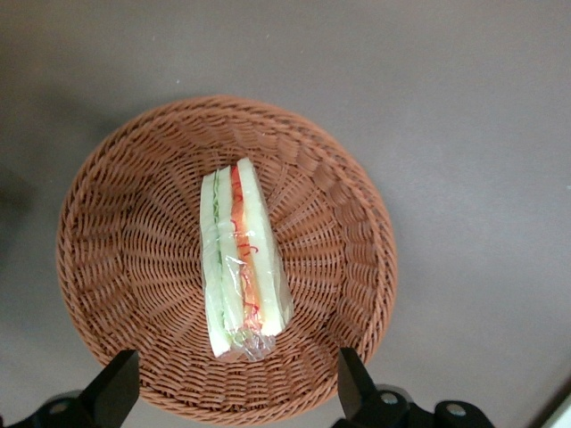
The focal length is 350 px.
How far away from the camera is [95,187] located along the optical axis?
0.952 feet

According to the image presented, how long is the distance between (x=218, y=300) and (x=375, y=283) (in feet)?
0.430

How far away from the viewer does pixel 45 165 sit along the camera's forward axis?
0.339 metres

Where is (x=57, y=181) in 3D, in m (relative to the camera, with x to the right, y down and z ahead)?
(-0.229, -0.037, 0.341)

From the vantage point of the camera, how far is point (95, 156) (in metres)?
0.278

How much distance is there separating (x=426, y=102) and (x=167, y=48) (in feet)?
0.779

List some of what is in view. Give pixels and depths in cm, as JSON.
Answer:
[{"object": "basket", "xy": [126, 224], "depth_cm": 33.2}, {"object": "sandwich", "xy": [242, 259], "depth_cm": 24.6}]

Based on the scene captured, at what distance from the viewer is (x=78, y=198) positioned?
285 mm

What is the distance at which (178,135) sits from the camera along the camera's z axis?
0.288 meters

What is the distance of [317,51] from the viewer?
30.4 cm

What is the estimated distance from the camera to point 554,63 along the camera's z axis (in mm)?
295

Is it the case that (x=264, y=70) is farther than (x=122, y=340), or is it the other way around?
(x=122, y=340)

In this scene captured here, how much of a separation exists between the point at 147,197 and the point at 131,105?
0.087 m

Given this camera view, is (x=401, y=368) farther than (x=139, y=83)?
Yes

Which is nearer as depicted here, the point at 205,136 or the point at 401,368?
the point at 205,136

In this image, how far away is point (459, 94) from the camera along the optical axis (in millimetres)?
304

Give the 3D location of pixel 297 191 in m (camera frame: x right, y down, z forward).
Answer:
(0.009, -0.025, 0.314)

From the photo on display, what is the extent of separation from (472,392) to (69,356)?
0.435 meters
